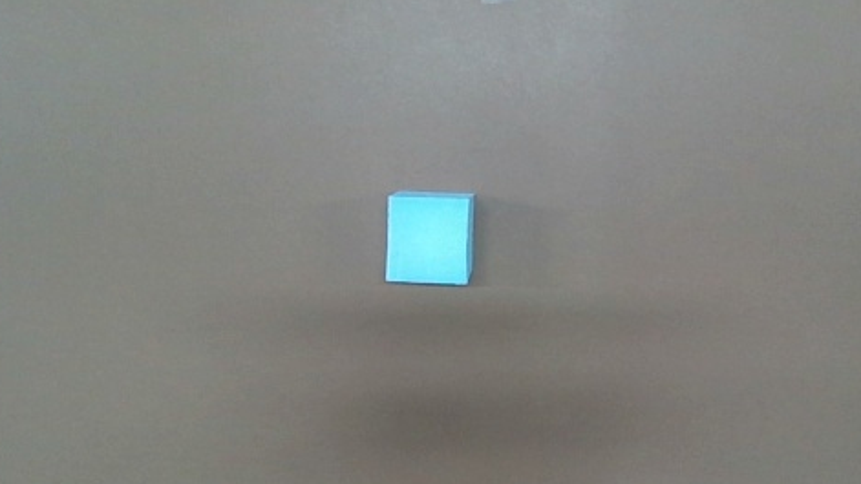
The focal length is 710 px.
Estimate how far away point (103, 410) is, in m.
0.598
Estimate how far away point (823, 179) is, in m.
0.557
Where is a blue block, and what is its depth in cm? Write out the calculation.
Location: (432, 225)
Endpoints: (429, 192), (429, 284)
Apparent size = 284 − 192 = 92 px
Actual size ≈ 6.5 cm
Distance from the camera = focal length × actual size ÷ apparent size = 710 × 6.5 ÷ 92 = 50.2 cm
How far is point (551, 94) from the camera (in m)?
0.543
